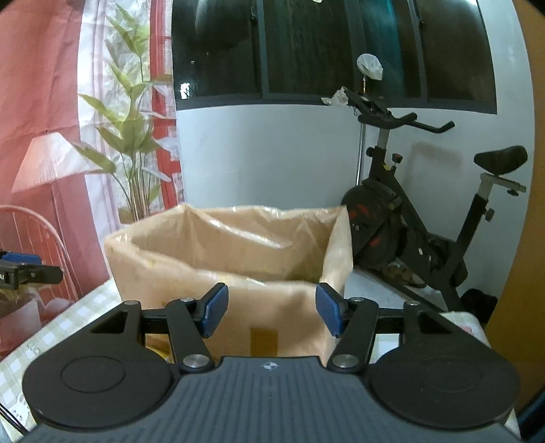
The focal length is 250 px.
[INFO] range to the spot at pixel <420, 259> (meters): 1.020
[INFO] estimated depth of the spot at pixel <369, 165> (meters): 1.527
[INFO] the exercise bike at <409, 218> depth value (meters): 1.052
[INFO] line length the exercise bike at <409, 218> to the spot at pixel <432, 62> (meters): 0.937
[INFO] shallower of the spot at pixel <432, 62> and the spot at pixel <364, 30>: spot at pixel <432, 62>
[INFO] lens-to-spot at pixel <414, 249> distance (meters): 1.067
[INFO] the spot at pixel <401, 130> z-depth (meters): 1.239
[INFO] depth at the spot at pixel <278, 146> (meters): 1.306
